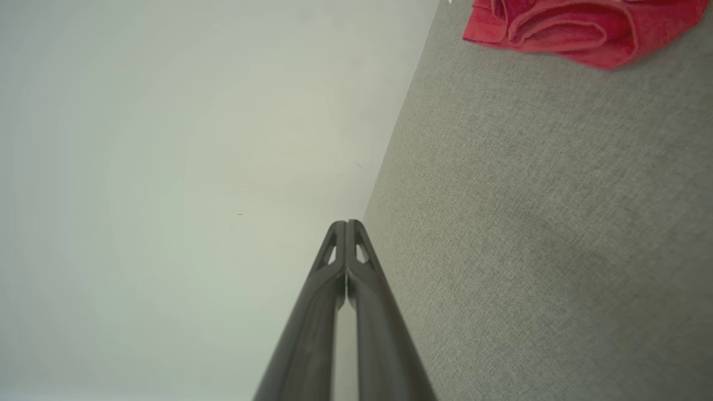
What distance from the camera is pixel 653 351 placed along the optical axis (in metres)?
0.106

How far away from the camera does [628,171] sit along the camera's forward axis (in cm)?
12.4

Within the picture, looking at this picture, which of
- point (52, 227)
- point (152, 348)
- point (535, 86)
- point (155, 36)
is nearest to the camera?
point (535, 86)

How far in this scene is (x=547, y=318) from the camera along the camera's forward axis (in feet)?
0.493

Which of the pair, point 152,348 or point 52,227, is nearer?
point 52,227

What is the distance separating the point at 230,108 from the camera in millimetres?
499

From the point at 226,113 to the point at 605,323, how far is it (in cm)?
57.3

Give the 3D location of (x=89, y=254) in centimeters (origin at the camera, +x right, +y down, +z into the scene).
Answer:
(-54.6, 6.9, 54.1)

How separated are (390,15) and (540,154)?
0.453 metres

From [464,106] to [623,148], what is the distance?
158mm

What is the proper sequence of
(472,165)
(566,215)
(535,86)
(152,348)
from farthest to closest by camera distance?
(152,348), (472,165), (535,86), (566,215)

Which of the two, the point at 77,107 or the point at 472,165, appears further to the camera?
the point at 77,107

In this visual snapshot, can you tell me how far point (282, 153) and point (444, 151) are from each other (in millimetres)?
367

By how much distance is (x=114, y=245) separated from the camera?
0.544 metres

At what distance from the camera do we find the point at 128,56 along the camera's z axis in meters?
0.427

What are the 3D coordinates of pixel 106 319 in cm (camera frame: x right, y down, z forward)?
(-57.5, 22.7, 60.5)

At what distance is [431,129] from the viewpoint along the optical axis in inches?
12.54

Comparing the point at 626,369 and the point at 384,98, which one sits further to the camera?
the point at 384,98

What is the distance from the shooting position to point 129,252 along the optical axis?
0.555 meters

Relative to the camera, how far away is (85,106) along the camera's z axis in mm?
438

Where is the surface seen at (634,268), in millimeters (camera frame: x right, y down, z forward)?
(125, 22, 117)

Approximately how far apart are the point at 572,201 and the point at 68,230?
0.777 m

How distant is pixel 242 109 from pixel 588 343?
56.5 cm
